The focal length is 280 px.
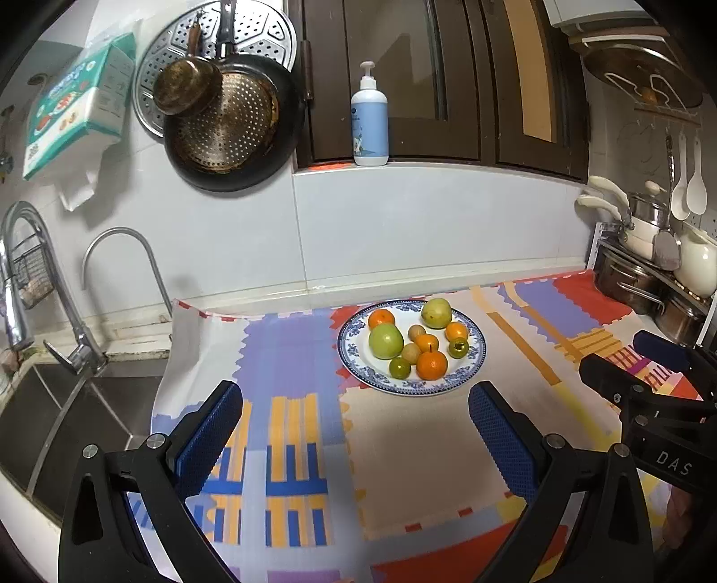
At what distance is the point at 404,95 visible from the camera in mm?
398

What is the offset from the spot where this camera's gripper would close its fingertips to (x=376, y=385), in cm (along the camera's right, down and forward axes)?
(2.5, 6.1, 18.5)

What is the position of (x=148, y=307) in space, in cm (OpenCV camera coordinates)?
(-41.6, 0.6, 44.0)

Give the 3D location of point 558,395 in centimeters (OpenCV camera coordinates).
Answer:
(26.7, 11.9, 27.4)

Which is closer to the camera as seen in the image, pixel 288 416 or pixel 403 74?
pixel 288 416

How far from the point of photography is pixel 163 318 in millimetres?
445

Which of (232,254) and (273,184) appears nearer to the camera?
(273,184)

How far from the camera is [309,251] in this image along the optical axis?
445mm

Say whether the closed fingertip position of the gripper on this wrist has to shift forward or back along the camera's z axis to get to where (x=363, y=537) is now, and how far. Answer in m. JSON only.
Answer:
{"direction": "forward", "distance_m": 0.040}

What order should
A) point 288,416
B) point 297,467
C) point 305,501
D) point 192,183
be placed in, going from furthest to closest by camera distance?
point 192,183, point 288,416, point 297,467, point 305,501

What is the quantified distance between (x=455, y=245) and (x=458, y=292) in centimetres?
8.9

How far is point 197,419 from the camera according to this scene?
0.08 m

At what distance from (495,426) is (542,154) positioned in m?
0.66

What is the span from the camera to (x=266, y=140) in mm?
310

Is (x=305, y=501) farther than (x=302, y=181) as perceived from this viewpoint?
No

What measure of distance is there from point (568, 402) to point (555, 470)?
1.038ft

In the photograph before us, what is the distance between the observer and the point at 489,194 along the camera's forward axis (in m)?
0.43

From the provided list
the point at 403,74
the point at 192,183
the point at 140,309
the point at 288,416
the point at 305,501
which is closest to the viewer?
the point at 305,501

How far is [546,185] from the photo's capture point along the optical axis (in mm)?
431

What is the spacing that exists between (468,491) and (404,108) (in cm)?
57.9

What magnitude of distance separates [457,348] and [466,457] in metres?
0.15

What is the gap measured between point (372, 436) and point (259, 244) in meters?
0.33

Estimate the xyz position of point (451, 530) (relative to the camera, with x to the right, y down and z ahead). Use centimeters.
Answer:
(8.2, 19.3, 16.6)

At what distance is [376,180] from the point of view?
0.40 metres

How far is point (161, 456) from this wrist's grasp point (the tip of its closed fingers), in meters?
0.09

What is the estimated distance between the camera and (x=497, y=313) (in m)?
0.45

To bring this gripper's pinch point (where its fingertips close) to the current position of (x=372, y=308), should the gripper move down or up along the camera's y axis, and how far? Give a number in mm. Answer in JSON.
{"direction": "up", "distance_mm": 29}
